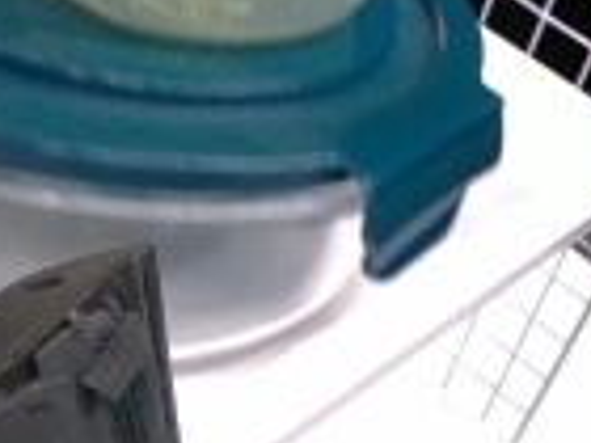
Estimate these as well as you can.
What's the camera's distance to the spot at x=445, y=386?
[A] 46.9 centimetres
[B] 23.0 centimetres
[A]
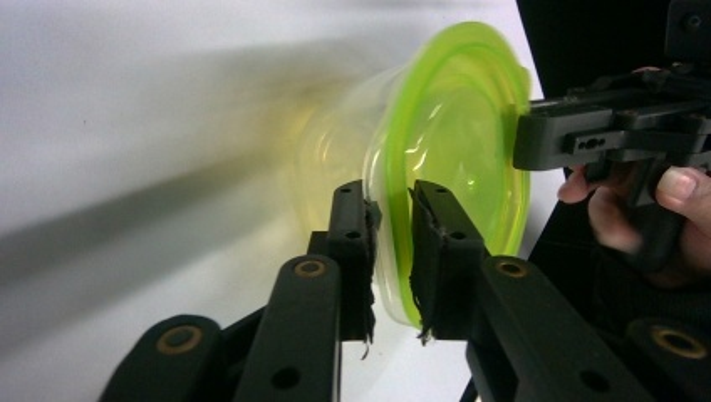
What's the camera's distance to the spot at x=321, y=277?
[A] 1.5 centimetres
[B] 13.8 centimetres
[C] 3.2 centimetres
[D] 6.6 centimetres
[D]
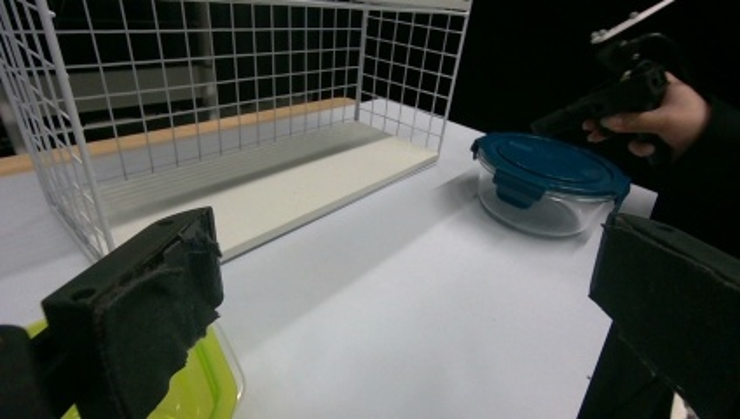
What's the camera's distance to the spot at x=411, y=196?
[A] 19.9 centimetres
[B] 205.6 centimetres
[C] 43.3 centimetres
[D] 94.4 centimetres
[C]
